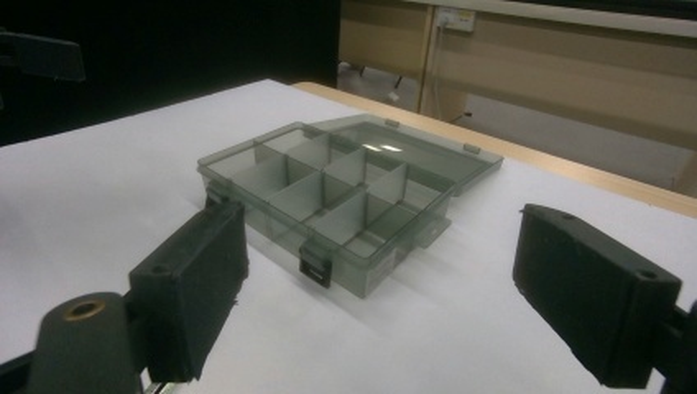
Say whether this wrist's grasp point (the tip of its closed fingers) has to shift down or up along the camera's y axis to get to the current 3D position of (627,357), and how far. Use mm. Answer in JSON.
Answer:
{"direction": "down", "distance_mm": 24}

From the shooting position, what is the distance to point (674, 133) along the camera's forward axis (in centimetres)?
124.3

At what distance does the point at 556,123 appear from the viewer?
2.22 meters

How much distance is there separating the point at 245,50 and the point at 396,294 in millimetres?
1124

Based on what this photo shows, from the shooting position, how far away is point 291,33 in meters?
1.32

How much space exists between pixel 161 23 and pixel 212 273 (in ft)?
3.47

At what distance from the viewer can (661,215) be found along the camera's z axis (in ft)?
1.16

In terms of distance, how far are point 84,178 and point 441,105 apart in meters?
1.86

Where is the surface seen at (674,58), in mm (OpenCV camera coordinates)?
(1070, -455, 1164)

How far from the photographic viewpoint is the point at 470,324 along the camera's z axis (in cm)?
23.8

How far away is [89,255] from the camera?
0.28m

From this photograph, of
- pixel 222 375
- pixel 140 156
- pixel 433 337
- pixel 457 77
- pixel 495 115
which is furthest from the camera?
pixel 495 115

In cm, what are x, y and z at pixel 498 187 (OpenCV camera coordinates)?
(16.3, -1.0, 38.4)

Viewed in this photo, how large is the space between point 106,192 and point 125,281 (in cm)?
13.7

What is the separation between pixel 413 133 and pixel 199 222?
16.38 inches

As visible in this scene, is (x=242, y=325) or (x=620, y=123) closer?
(x=242, y=325)

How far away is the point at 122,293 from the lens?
24.8 centimetres

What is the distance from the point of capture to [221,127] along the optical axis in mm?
486

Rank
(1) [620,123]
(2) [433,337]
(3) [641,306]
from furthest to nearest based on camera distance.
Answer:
(1) [620,123] > (2) [433,337] > (3) [641,306]

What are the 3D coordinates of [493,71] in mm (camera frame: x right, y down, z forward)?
(652, -561, 1587)

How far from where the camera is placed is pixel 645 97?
4.120 ft

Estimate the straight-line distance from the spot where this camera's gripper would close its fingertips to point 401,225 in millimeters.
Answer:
170

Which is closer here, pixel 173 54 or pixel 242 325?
pixel 242 325

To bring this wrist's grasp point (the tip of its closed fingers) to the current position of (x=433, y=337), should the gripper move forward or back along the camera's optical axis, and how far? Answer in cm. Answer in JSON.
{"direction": "forward", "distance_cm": 11.6}

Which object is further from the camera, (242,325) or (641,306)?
(242,325)

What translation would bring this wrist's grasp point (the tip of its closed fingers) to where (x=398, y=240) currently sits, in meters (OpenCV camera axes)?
(0.026, 0.023, 0.133)

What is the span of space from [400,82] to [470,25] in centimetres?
136.3
